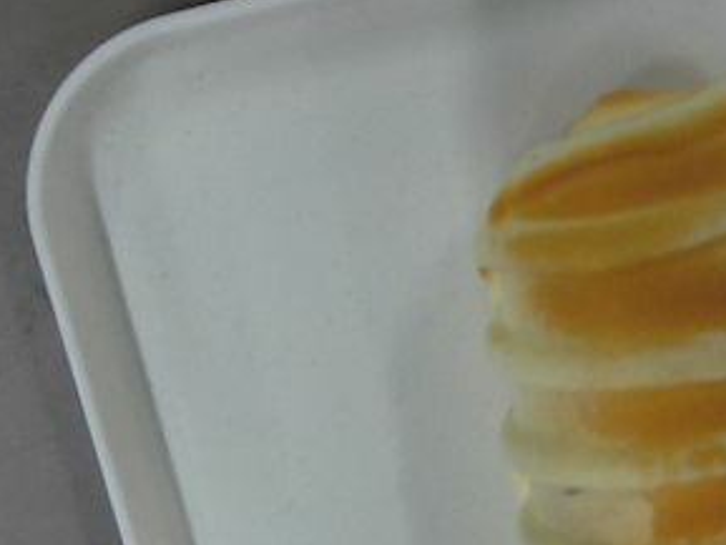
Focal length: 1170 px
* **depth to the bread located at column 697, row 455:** 19.2 centimetres
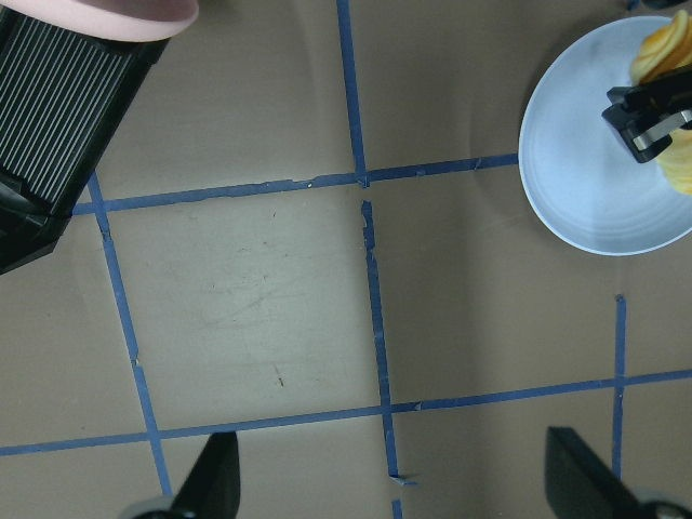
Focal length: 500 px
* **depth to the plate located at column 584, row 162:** 45.0 centimetres
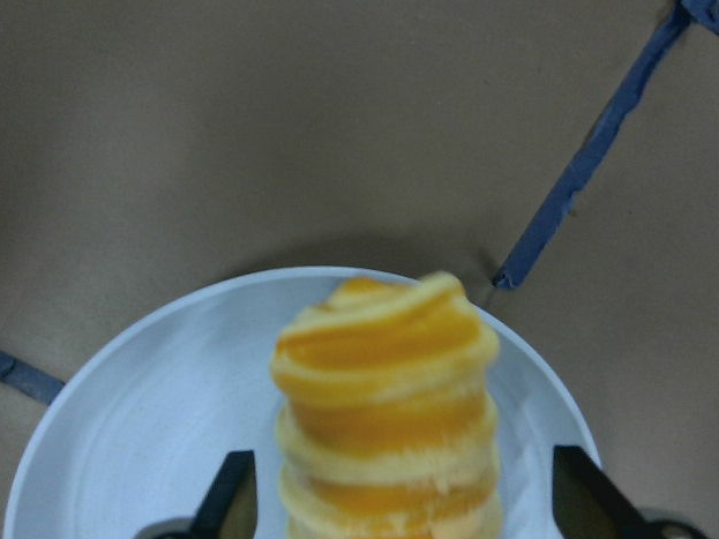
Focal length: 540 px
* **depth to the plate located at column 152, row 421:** 18.6 centimetres
